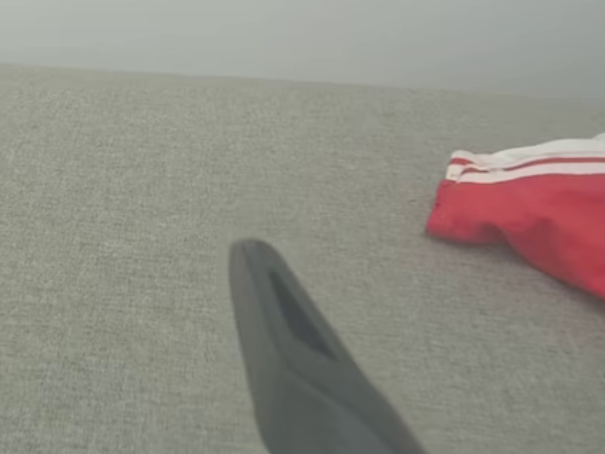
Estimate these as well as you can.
Prompt: how far away is point [507, 211] from point [500, 113]
(in millimetres)
Response: roughly 152 mm

Prompt: How far into the scene is point [83, 50], counting from the camera? (in millimetres)
Response: roughly 616 mm

Prompt: How far is point [83, 50] from point [208, 453]? (in millimetres)
Response: roughly 503 mm

Prompt: Please tell me the depth of point [114, 107] as seen from the camera. (in millimetres)
Response: roughly 374 mm

Prompt: So how far away from us is point [208, 453] in this picture? (in millimetres)
Response: roughly 204 mm

Prompt: Between point [500, 113] and point [201, 410], which is nearer the lens?
Response: point [201, 410]

Prompt: How much distance separates the camera from point [533, 84]? (in millimetres)
Response: roughly 669 mm

